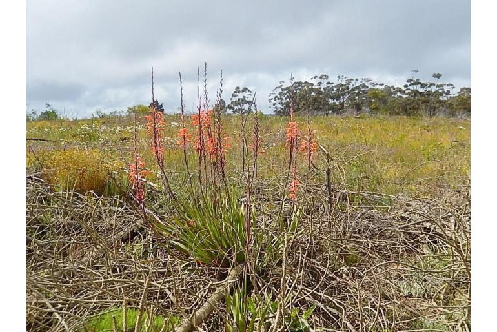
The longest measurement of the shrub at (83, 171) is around 0.7 metres.
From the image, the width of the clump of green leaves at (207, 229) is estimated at 0.6 metres.
